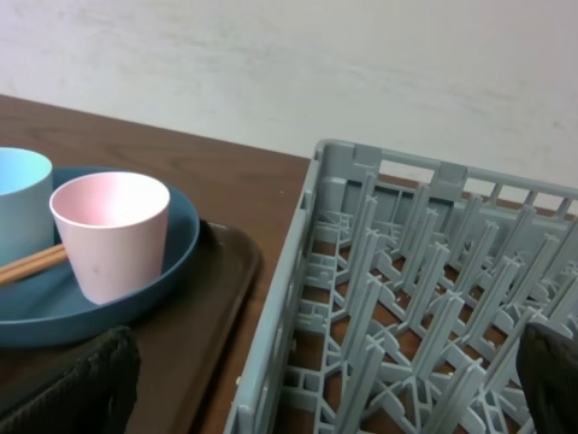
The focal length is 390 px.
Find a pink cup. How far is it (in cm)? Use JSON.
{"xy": [110, 204], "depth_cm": 30.5}
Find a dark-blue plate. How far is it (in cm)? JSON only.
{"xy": [3, 326], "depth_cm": 22.3}
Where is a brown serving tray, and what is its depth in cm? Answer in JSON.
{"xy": [182, 332], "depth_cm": 29.2}
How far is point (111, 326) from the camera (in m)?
0.265
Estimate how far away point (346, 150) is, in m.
0.407
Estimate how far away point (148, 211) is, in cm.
30.2
